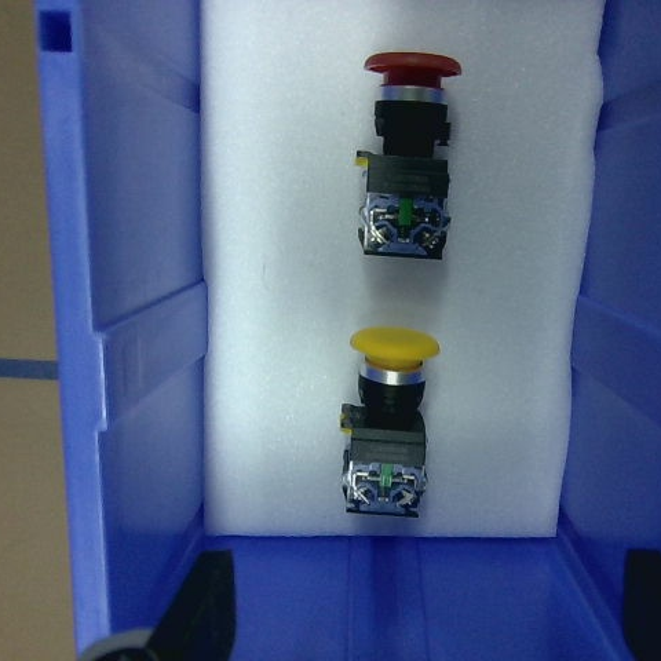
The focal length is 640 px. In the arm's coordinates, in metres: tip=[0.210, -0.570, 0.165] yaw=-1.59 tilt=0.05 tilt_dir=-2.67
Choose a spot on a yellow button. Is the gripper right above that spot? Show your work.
Yellow button: at (391, 347)
Going straight down, the gripper lands at: (410, 428)
Offset right in the picture ≈ -0.008 m
Offset up in the picture ≈ 0.035 m
Picture right, in the arm's axes = (cos(yaw), sin(yaw)) = (cos(-1.59), sin(-1.59)) = (-0.019, -1.000)
Picture up, in the arm's axes = (-sin(yaw), cos(yaw)) = (1.000, -0.019)
Move = offset right × picture right + offset up × picture up = -0.008 × (-0.019, -1.000) + 0.035 × (1.000, -0.019) = (0.035, 0.007) m
New position = tip + move = (0.210, -0.570) + (0.035, 0.007) = (0.245, -0.563) m
Length of the move = √(0.035² + 0.007²) = 0.036 m
Lined up (within 0.02 m)? 0.036 ≥ 0.02, so no
